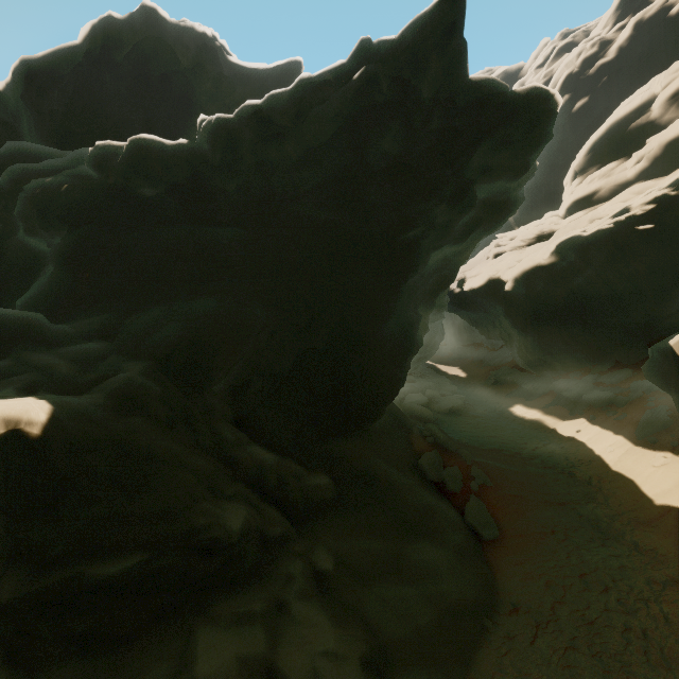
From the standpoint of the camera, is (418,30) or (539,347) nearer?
(418,30)

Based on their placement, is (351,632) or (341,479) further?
(341,479)

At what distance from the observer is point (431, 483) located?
40.3ft

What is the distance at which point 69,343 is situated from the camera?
32.0 feet

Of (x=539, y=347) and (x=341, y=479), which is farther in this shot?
(x=539, y=347)

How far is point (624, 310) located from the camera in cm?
2145

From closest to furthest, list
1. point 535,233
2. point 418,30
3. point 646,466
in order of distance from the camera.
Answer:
point 418,30 < point 646,466 < point 535,233

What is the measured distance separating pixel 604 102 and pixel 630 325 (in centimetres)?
3735

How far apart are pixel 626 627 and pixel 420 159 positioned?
14826 mm

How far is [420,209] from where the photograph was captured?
12.6m

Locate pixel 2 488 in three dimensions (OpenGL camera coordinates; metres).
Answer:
(-5.37, -2.38, -5.41)

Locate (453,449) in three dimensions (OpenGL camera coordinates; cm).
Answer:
(468, -451, -1394)

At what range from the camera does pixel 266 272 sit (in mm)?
13320

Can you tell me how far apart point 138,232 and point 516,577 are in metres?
17.2

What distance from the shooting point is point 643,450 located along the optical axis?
1488cm

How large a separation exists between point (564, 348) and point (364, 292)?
20343 millimetres

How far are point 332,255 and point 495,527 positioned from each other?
430 inches

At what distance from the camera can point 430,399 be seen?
926 inches

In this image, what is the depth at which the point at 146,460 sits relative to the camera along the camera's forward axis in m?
7.45

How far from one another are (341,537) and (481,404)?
63.8ft

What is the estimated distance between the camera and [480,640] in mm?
8148

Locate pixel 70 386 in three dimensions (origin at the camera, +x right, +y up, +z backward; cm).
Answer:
(-637, -112, -805)

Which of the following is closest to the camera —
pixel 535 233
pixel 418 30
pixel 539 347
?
pixel 418 30
